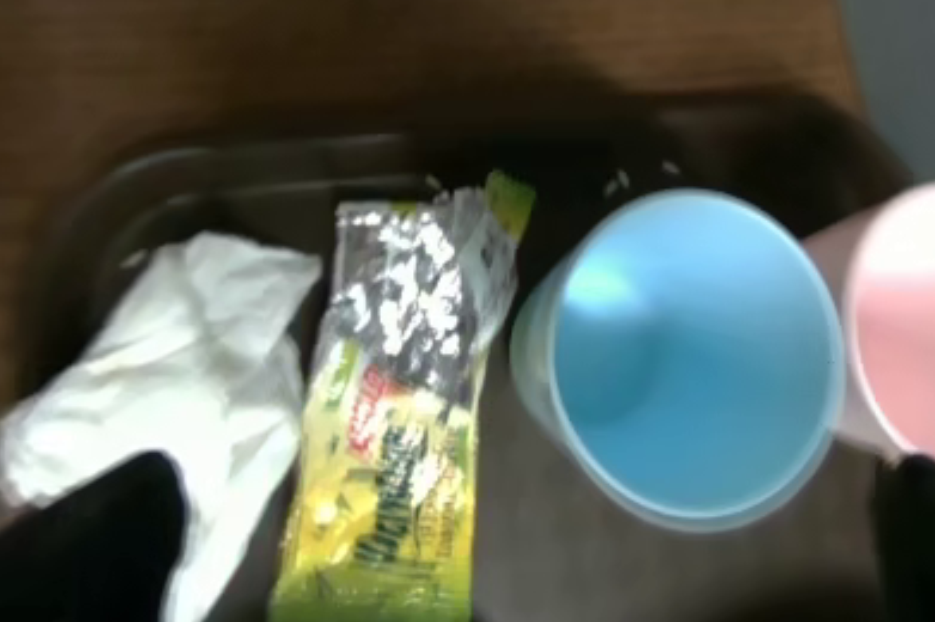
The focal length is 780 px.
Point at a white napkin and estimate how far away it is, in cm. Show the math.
Position in the image: (182, 386)
Endpoints: (106, 331), (275, 486)
Span in the image = sqrt((275 - 106)^2 + (486 - 331)^2) = 229 px
Actual span ≈ 6.3 cm
Depth = focal length * actual span / span in the image = 780 * 6.3 / 229 = 21.5 cm
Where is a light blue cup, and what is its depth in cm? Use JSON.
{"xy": [677, 352], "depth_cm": 24.3}
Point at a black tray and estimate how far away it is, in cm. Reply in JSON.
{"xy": [591, 580], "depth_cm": 25.1}
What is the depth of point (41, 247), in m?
0.223
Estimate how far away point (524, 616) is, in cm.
24.4
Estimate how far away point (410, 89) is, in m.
0.263
